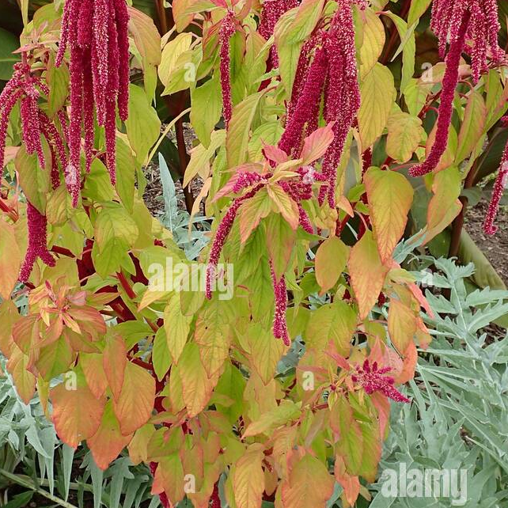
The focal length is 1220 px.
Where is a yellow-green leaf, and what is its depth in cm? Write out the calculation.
Pixel: (388, 207)
Edge pixels: (387, 171), (388, 259)
Apparent span = sqrt((388 - 387)^2 + (259 - 171)^2) = 88 px
Physical span: about 8.8 cm
Depth = focal length * physical span / apparent span = 1220 * 8.8 / 88 = 122.0 cm
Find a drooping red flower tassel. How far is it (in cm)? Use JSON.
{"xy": [95, 32], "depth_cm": 109.8}
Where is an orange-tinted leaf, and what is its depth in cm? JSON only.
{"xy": [305, 492], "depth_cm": 136.4}
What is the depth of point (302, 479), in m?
1.36
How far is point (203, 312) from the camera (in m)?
1.26
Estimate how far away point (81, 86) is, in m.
1.15
